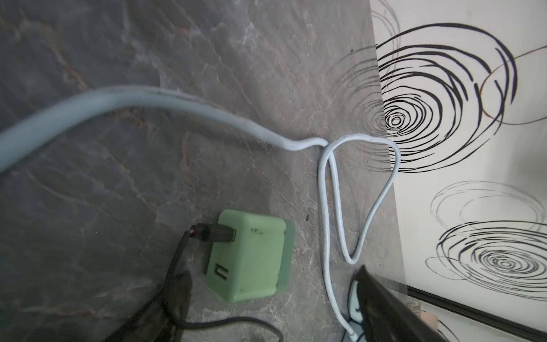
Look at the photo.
- Determine the axial distance between the fingertips and the green charger. Report lengths in mm.
- approx. 8 mm
- Where do I need to move, side to side and up and down, to be pointing at the green charger, in mm?
- left 12 mm; up 3 mm
